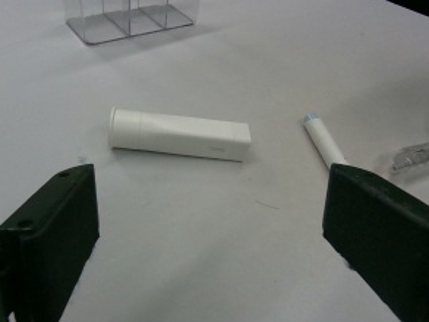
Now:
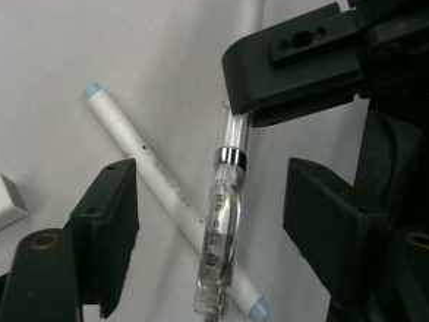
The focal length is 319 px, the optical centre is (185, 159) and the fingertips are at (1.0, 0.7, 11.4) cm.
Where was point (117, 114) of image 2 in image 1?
[327, 133]
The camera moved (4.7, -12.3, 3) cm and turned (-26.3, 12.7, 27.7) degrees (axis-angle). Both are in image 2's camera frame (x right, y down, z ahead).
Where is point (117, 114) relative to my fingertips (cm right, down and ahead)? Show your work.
Match in image 1: (327, 133)
Lens distortion: small
Corrected for the turn = (327, 133) rotated by (26.3, -12.7, -27.7) degrees = (200, -78)
Shift in y = -78 − 114 = -192 px
Pixels from centre = -78 − 159 = -237 px
Depth = (focal length × move down − pixels from centre × move ahead) ÷ shift = (319 × (-12.3) − (-237) × 3) ÷ (-192) = (-3923.7 − (-711)) ÷ (-192) = -3212.7 ÷ (-192) = 16.7 cm
Right of the camera = (x − centre x) × depth ÷ focal length = (117 − 185) × 16.7 ÷ 319 = -3.6 cm
Down from the camera = (y − centre y) × depth ÷ focal length = (114 − 159) × 16.7 ÷ 319 = -2.4 cm
Offset = (right, down, depth) − fingertips = (-3.6, -2.4, 16.7) − (1.0, 0.7, 11.4) = (-4.6, -3.1, 5.3) cm
Between the fingers? no
